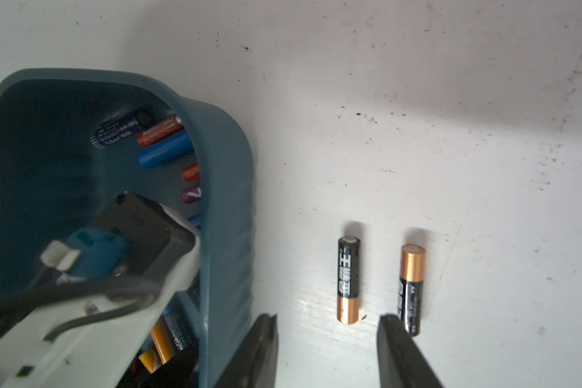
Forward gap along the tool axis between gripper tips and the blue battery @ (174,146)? 121 mm
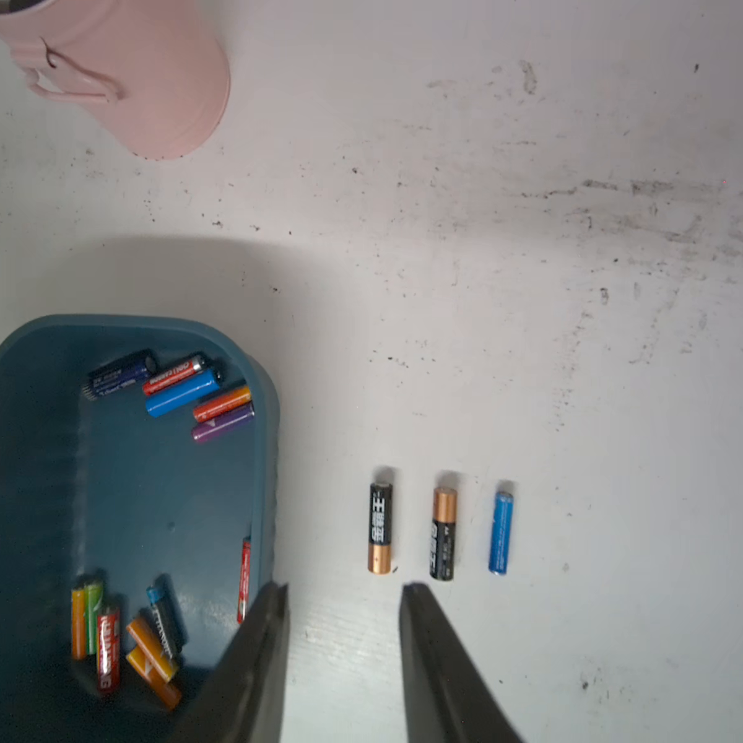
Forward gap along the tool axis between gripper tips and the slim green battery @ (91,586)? 124 mm
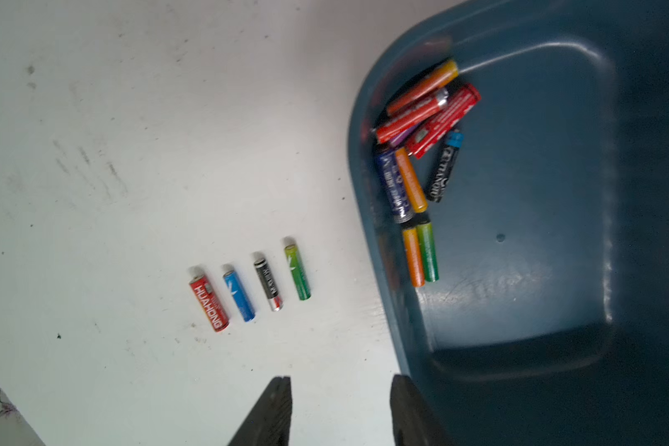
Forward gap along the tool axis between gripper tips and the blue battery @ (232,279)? 127 mm
